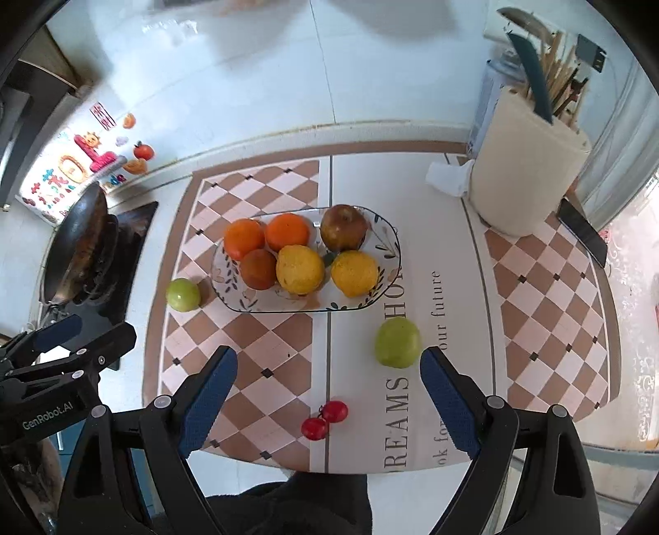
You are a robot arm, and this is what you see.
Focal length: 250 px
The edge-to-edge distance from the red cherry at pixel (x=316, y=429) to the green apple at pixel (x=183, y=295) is 232 mm.
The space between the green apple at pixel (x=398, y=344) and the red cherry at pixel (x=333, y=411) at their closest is 68 mm.
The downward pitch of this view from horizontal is 65°.
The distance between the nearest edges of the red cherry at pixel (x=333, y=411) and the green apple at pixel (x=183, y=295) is 237 mm.
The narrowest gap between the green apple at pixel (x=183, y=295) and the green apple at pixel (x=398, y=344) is 266 mm.
